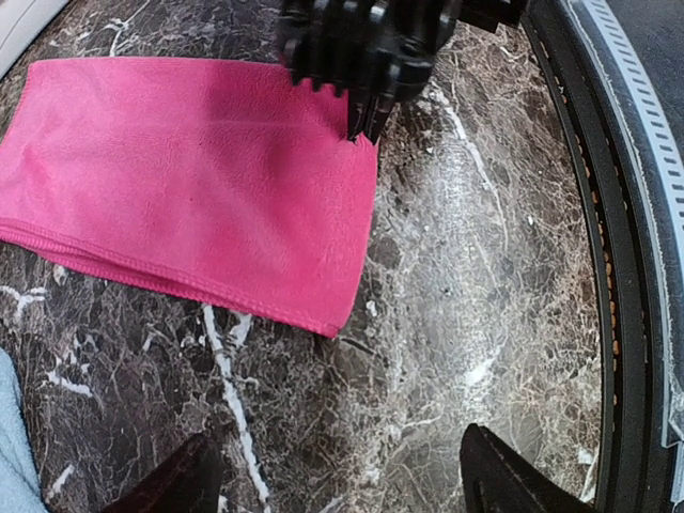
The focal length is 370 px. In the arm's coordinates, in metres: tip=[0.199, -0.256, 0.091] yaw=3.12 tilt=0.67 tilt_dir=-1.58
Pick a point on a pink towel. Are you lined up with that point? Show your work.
Pink towel: pixel (193, 179)
Where the gripper would land if lowered vertically: (341, 408)
Error right in the picture ~ -0.076 m
Error up in the picture ~ 0.115 m
Picture right, in the arm's axes = (cos(yaw), sin(yaw)) = (cos(3.12), sin(3.12)) = (-1.000, 0.022)
Picture up, in the arm's axes = (-sin(yaw), cos(yaw)) = (-0.022, -1.000)
Move = error right * picture right + error up * picture up = -0.076 * (-1.000, 0.022) + 0.115 * (-0.022, -1.000) = (0.073, -0.117) m
Goal = tip + move = (0.199, -0.256) + (0.073, -0.117) = (0.272, -0.373) m
Distance to move = sqrt(0.073**2 + (-0.117)**2) = 0.138 m
Lined up (within 0.02 m)? 0.138 >= 0.02, so no
